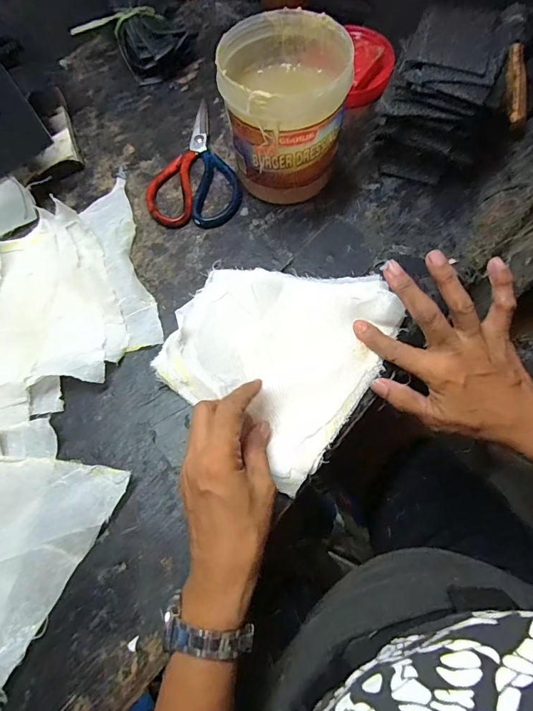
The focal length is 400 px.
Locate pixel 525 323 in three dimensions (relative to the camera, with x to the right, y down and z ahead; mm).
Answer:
(703, -87, 1089)

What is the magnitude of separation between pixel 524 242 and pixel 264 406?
2.964 ft

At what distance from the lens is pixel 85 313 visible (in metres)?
0.388

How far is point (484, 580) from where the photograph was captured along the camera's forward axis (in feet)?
1.143

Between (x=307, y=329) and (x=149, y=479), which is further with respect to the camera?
(x=307, y=329)

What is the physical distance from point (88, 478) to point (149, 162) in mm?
358

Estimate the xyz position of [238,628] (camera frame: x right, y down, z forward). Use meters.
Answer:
(-0.018, 0.170, 0.255)

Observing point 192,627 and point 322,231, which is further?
point 322,231

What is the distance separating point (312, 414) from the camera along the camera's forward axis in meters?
0.343

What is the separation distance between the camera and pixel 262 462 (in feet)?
0.984

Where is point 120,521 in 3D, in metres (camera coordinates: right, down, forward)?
(-0.119, 0.134, 0.327)

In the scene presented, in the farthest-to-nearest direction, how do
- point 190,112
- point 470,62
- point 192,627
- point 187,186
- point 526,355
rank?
1. point 526,355
2. point 190,112
3. point 187,186
4. point 470,62
5. point 192,627

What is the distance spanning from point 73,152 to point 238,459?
0.414 meters

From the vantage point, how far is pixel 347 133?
475mm

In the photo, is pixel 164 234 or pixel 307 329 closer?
pixel 307 329

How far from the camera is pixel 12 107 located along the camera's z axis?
403mm

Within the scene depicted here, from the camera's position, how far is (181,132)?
0.488 metres

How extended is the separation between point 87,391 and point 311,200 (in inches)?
12.01

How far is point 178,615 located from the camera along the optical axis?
0.857 ft

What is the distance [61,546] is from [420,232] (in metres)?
0.438

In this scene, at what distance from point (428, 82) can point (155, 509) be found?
1.446 feet

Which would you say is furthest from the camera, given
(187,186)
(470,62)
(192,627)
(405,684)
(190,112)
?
(190,112)

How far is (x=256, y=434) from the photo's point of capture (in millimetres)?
318
